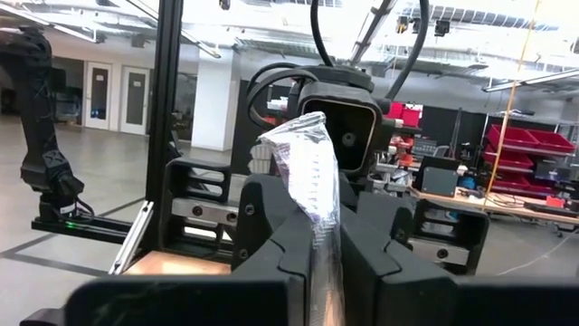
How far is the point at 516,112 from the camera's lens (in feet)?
14.167

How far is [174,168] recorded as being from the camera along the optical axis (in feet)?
0.600

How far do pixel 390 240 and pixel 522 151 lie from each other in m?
4.735

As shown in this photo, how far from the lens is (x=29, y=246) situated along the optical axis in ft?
6.771

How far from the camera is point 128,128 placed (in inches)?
191.97

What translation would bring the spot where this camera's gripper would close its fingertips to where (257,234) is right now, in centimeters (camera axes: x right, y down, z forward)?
(-2.8, 1.7, 3.6)

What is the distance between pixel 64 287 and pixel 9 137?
4.330 metres

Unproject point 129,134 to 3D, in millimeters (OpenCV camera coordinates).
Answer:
(-2906, -536, 5203)

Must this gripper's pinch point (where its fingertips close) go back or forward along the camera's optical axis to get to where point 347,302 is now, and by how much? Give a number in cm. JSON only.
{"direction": "back", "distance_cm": 2.9}

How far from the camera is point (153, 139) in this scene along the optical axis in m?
0.584

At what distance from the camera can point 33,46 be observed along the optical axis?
56.4cm

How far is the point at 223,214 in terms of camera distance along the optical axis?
0.565 ft

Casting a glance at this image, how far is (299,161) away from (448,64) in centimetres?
520.4

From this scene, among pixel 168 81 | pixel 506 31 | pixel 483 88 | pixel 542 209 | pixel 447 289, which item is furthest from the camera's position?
pixel 483 88

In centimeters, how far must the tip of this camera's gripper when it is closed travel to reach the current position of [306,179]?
2.3

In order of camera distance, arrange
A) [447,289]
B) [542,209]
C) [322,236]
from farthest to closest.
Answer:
1. [542,209]
2. [322,236]
3. [447,289]

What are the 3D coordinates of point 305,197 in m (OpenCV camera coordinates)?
(0.004, 0.010, 0.089)

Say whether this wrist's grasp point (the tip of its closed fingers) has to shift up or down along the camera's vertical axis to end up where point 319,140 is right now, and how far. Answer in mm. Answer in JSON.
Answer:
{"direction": "up", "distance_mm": 26}

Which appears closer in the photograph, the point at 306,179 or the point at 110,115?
the point at 306,179

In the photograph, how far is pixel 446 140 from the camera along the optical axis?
435.0 cm

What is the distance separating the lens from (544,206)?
6.825 ft

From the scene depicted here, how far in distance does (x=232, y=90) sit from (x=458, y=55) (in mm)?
3580

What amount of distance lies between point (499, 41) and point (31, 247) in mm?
5585

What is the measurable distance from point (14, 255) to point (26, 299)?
57.5 cm

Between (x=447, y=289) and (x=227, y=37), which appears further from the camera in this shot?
(x=227, y=37)

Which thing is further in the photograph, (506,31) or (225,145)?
(225,145)

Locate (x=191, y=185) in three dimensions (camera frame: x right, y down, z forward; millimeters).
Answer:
(-63, 13, 182)
